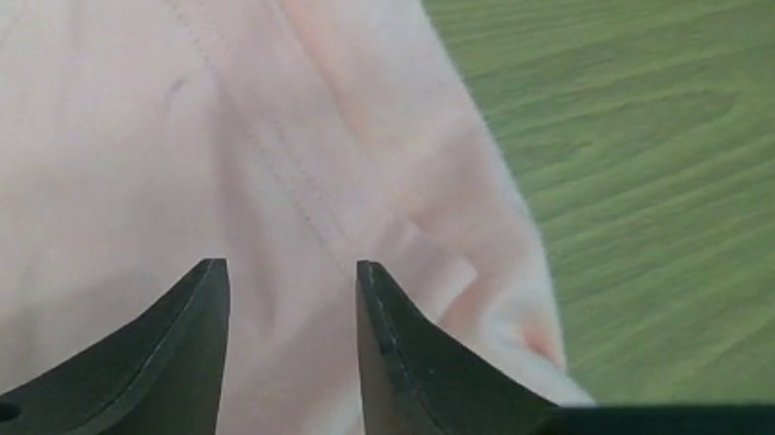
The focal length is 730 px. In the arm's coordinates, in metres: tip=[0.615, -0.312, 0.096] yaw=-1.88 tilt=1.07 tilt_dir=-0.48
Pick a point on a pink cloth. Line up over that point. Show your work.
Pink cloth: at (78, 32)
Spot straight below the gripper: (237, 287)
Error right in the picture ~ -0.047 m
Error up in the picture ~ 0.070 m
Picture right, in the arm's axes = (cos(yaw), sin(yaw)) = (cos(-1.88), sin(-1.88)) = (-0.304, -0.953)
Picture up, in the arm's axes = (-sin(yaw), cos(yaw)) = (0.953, -0.304)
Move = error right * picture right + error up * picture up = -0.047 * (-0.304, -0.953) + 0.070 * (0.953, -0.304) = (0.081, 0.024) m
Goal = tip + move = (0.615, -0.312) + (0.081, 0.024) = (0.696, -0.288) m
Distance to move = sqrt(0.081**2 + 0.024**2) = 0.084 m
Lined up before moving (within 0.02 m)? 0.084 >= 0.02, so no
